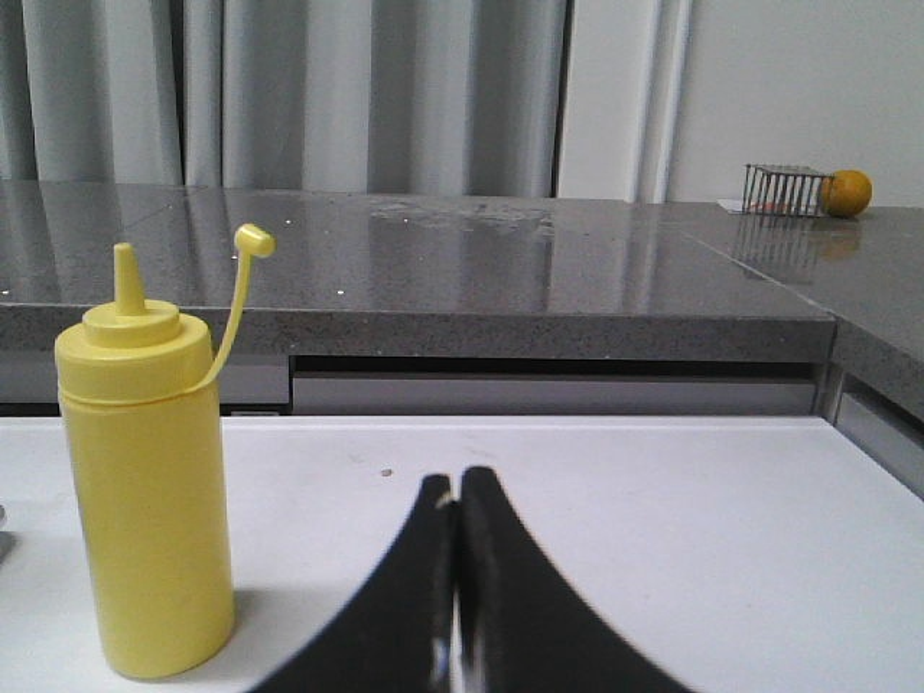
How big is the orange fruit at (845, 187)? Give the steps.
True size ≈ 6.7 cm
Edges: (845, 171), (845, 217)
Size in the image = 217 - 171 = 46 px
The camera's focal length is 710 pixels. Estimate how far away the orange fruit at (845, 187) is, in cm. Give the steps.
Distance from the camera = focal length × true size / size in the image = 710 × 6.7 / 46 = 103.4 cm
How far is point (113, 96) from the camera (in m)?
1.072
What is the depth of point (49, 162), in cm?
108.2
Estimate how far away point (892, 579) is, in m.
0.423
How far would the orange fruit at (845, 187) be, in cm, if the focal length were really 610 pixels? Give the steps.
Distance from the camera = focal length × true size / size in the image = 610 × 6.7 / 46 = 88.8 cm
